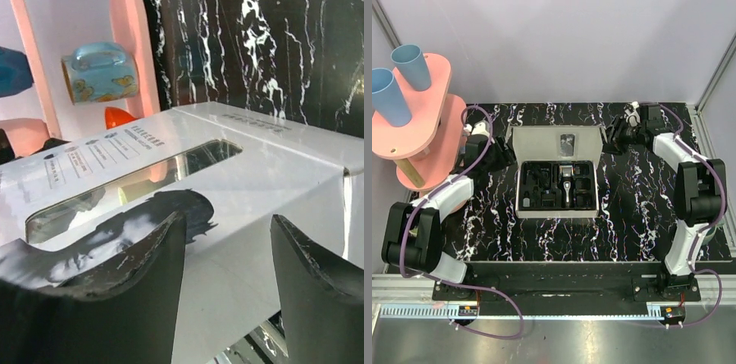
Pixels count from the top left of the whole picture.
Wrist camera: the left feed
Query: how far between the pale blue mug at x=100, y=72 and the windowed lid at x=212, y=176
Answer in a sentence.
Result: The Euclidean distance from the pale blue mug at x=100, y=72 to the windowed lid at x=212, y=176 measures 41.4 centimeters.
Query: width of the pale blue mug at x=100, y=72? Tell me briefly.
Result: The pale blue mug at x=100, y=72 measures 11.3 centimeters across.
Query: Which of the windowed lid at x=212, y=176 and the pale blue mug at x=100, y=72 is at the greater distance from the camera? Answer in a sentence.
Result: Between the pale blue mug at x=100, y=72 and the windowed lid at x=212, y=176, the one that lies farther from the camera is the pale blue mug.
